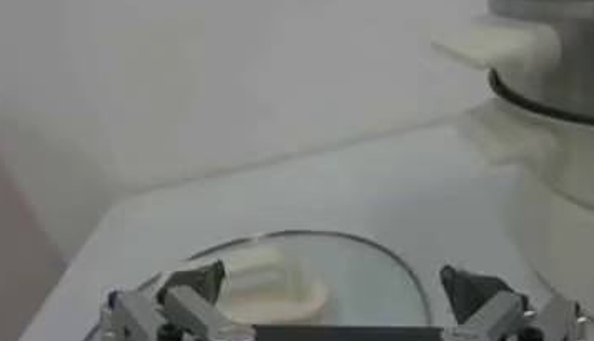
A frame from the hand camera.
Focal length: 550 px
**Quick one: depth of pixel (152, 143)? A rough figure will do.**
Approximately 0.72 m.

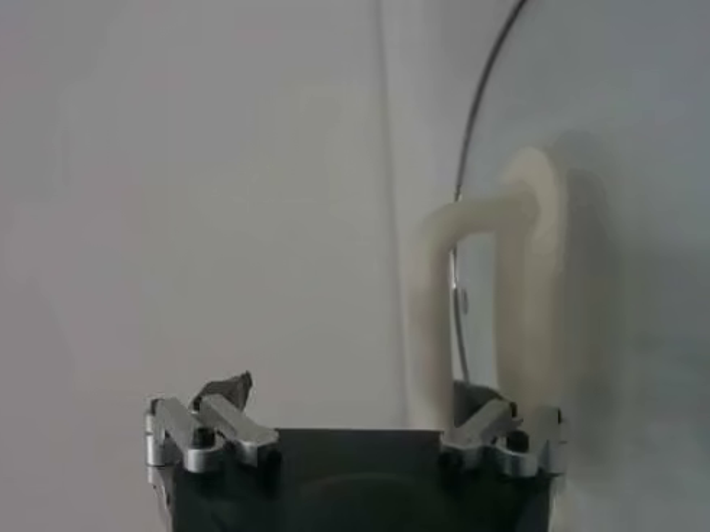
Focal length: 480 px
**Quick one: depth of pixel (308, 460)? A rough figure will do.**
Approximately 0.15 m.

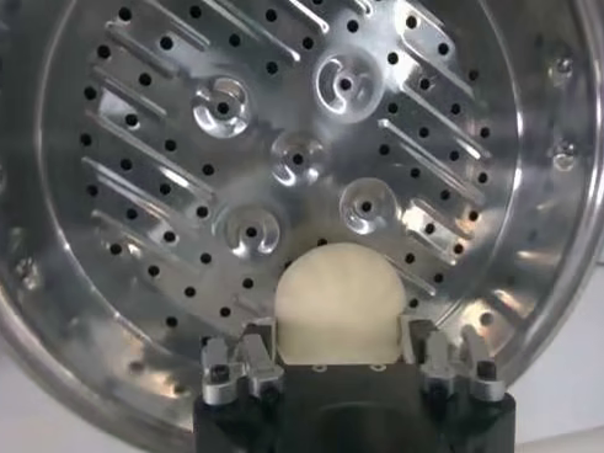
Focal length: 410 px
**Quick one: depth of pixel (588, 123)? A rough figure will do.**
Approximately 0.19 m.

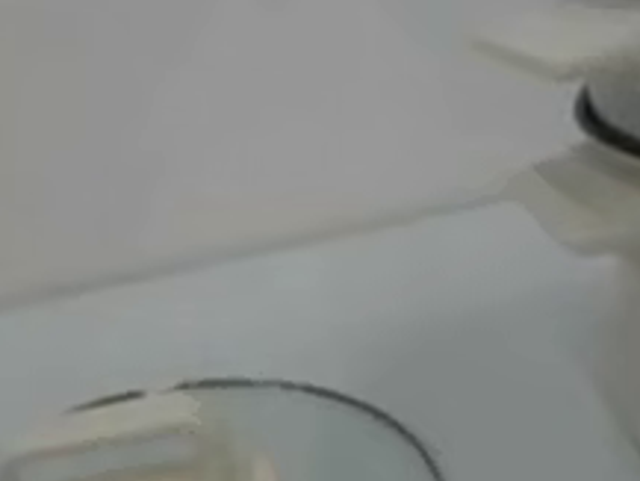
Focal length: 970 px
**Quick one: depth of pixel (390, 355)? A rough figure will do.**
Approximately 0.55 m.

